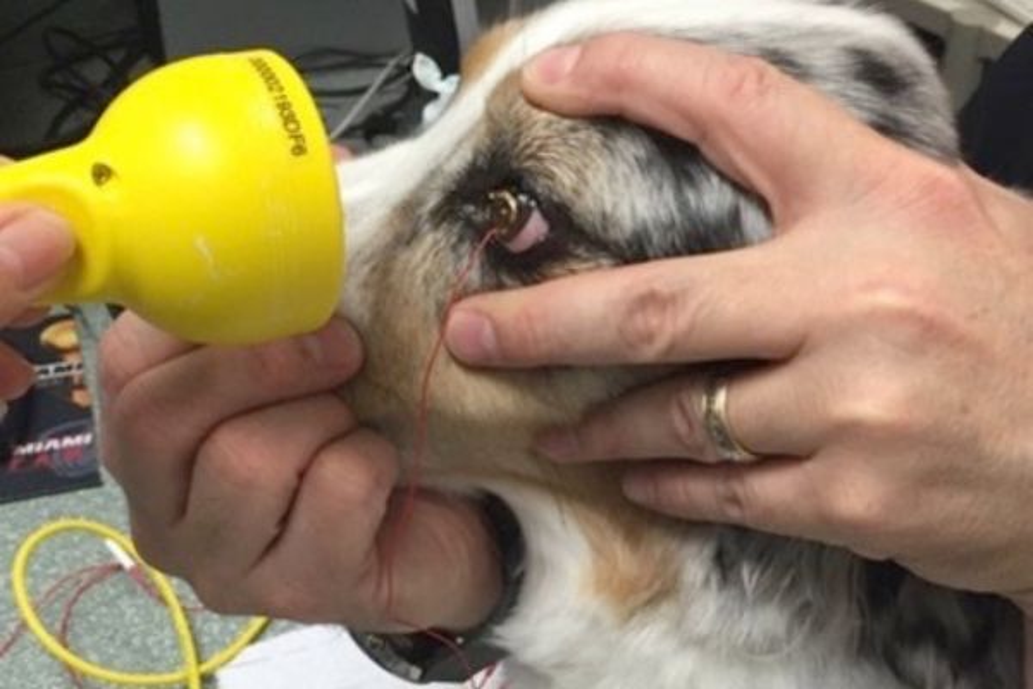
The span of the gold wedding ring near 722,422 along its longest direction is 0.021m.
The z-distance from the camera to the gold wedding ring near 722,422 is 0.524m.
